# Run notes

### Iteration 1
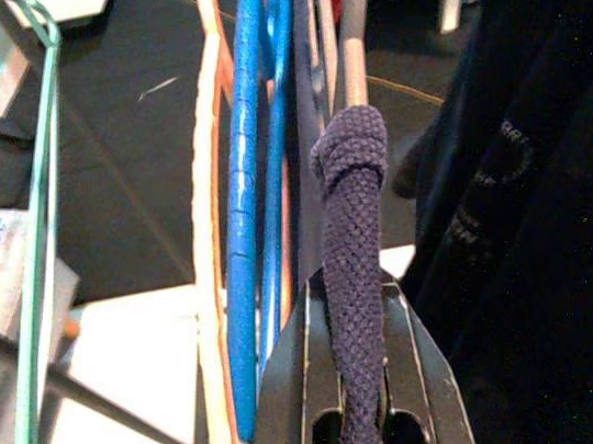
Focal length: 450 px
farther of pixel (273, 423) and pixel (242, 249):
pixel (242, 249)
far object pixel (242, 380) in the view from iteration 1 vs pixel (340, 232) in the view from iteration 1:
pixel (242, 380) in the view from iteration 1

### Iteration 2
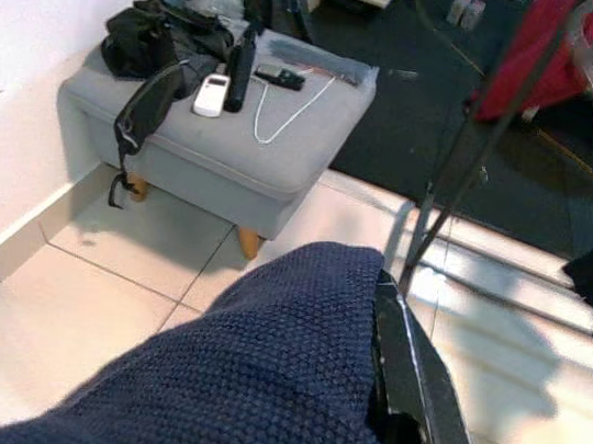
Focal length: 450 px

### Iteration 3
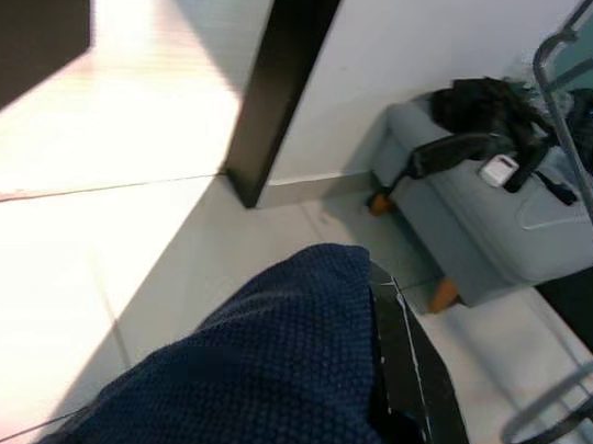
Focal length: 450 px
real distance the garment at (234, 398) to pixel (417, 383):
27 millimeters
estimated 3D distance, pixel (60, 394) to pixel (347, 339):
901 millimeters

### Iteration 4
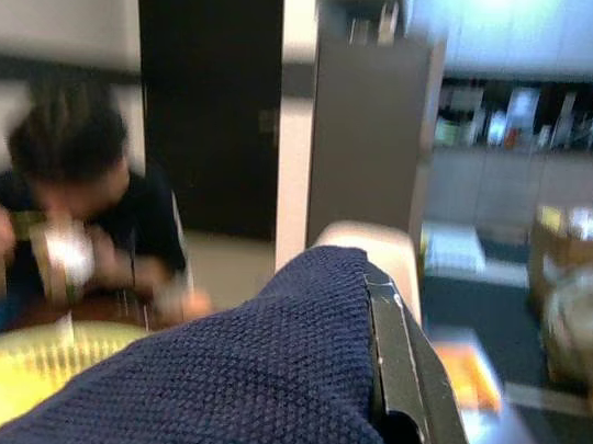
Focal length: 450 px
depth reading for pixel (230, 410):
61 millimeters
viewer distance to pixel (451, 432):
62 millimeters
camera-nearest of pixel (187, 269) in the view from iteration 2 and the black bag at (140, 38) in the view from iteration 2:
the black bag at (140, 38) in the view from iteration 2
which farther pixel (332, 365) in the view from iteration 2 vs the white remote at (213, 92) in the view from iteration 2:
the white remote at (213, 92) in the view from iteration 2

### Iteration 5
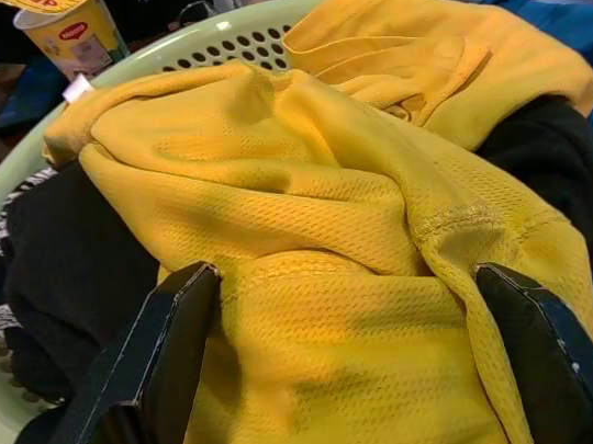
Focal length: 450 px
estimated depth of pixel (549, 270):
109 millimeters
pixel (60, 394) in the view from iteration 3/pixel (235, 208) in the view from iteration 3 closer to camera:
pixel (60, 394) in the view from iteration 3
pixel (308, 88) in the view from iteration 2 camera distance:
1051 millimeters
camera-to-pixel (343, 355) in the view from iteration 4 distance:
69 millimeters
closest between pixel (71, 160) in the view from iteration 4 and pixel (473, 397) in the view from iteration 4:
pixel (473, 397) in the view from iteration 4
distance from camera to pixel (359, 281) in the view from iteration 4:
92 millimeters
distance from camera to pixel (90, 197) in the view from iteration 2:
1155 millimeters
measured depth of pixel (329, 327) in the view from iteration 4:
73 millimeters
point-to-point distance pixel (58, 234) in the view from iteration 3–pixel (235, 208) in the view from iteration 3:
410 millimeters
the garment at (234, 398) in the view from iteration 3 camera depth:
63 millimeters
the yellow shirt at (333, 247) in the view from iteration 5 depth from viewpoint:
109 millimeters
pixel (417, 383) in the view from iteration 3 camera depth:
66 millimeters
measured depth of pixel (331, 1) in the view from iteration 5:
268 millimeters
